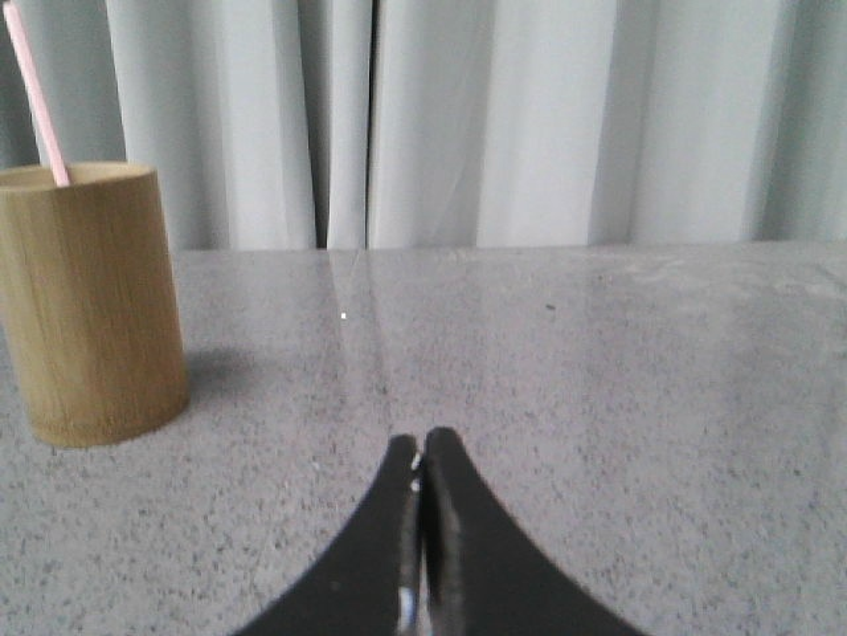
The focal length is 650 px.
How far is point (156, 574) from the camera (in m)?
0.24
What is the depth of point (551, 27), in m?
0.64
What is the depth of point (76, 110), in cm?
66.7
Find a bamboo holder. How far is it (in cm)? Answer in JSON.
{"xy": [86, 284], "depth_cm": 29.9}
